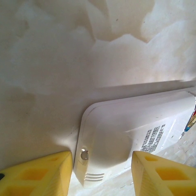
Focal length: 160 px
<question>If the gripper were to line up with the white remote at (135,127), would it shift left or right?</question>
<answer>right</answer>
